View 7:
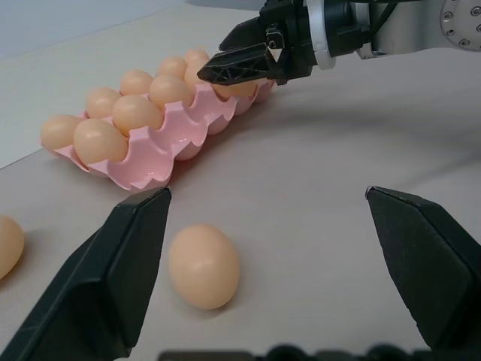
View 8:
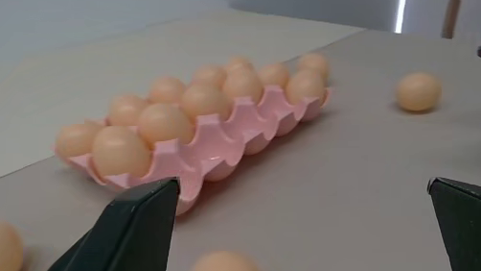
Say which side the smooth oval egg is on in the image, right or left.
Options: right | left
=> left
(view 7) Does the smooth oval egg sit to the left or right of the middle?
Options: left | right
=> left
